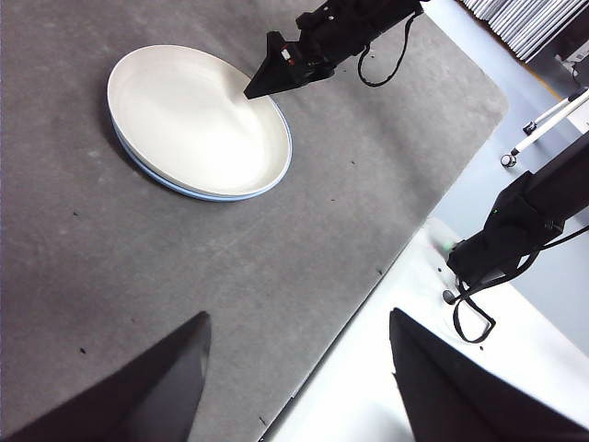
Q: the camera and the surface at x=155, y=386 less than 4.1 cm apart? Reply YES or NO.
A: NO
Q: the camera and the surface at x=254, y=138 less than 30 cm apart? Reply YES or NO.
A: NO
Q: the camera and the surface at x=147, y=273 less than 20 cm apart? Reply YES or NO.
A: NO
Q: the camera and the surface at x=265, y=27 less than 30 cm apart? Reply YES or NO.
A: NO
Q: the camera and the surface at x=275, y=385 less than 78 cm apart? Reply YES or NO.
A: YES
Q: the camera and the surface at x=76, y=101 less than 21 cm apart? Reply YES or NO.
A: NO
